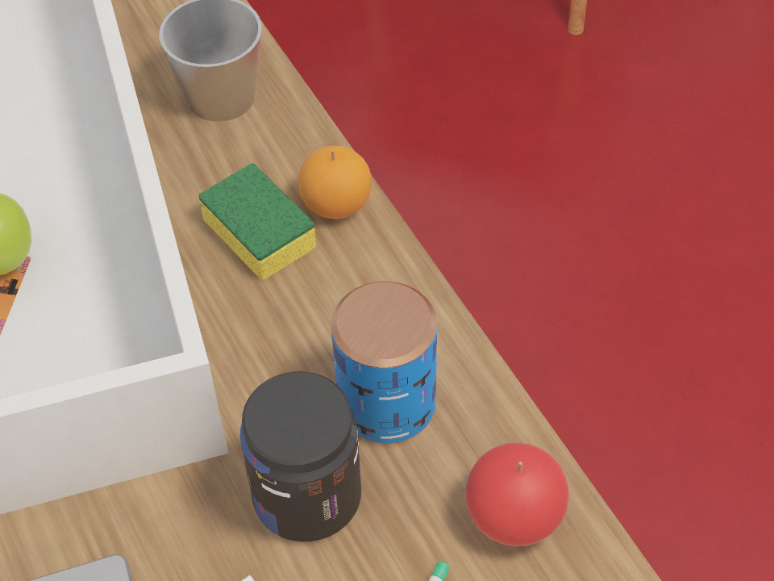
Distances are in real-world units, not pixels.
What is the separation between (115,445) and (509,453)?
10.89 inches

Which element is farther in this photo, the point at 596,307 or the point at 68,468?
the point at 596,307

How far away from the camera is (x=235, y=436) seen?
3.437 ft

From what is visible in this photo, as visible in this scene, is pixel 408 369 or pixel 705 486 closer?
pixel 408 369

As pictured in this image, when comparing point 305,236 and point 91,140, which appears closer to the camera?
point 305,236

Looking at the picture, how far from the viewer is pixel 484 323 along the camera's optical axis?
212.6cm

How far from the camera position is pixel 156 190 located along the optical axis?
103.7 cm

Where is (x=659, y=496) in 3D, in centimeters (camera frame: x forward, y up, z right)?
(194.4, -28.6, 37.9)

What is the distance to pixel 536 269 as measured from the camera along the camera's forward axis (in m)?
2.186

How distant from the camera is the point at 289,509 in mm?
951

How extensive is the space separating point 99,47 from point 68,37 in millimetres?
33

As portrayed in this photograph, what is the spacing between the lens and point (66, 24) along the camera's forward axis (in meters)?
1.317

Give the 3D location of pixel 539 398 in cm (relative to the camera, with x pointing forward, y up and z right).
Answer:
(204.4, -15.7, 22.3)

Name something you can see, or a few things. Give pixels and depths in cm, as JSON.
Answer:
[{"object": "can", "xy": [386, 359], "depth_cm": 95.4}, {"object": "jar", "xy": [301, 456], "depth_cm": 90.9}]

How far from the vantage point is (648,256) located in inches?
86.50

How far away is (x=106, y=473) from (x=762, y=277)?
140.5cm

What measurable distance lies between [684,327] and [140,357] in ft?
3.970

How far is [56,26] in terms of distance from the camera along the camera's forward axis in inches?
51.81
